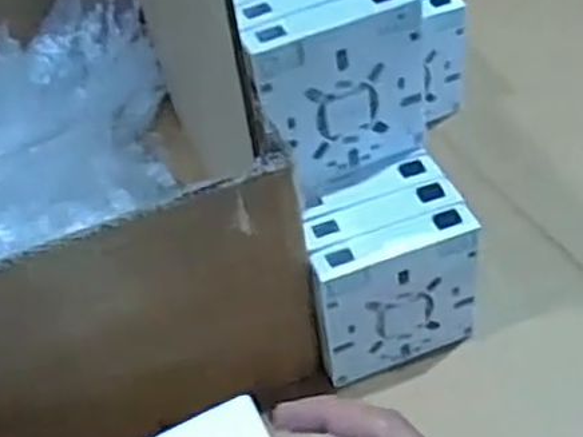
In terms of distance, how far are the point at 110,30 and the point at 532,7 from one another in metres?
0.334

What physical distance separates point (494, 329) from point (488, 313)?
0.011 meters

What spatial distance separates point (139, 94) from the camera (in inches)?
24.02

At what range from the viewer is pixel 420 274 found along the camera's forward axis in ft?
1.400

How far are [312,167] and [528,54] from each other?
34.9 centimetres

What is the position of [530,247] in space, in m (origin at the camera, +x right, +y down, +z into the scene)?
(0.148, 0.018, 0.519)

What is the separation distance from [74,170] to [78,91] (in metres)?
0.087

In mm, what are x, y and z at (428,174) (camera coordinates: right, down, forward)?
(72, -23, 446)

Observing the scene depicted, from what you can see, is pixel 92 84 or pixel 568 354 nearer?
pixel 568 354

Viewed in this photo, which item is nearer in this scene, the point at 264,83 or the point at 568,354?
the point at 264,83

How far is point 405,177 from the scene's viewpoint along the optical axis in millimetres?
448

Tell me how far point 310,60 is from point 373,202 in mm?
80

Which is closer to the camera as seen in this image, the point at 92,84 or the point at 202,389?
the point at 202,389

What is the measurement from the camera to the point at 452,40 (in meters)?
0.574

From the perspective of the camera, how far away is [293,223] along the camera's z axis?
386mm

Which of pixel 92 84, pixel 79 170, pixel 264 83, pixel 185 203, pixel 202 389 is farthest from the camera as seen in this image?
pixel 92 84

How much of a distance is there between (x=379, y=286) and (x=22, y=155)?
8.28 inches

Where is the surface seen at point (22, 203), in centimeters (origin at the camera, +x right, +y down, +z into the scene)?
(-13.7, -0.6, 46.5)

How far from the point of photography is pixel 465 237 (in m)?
0.423

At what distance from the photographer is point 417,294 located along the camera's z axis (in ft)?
1.425

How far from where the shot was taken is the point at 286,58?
1.300 ft

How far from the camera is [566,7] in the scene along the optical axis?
0.683 metres

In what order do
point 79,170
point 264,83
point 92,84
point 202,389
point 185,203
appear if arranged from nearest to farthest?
point 185,203, point 264,83, point 202,389, point 79,170, point 92,84
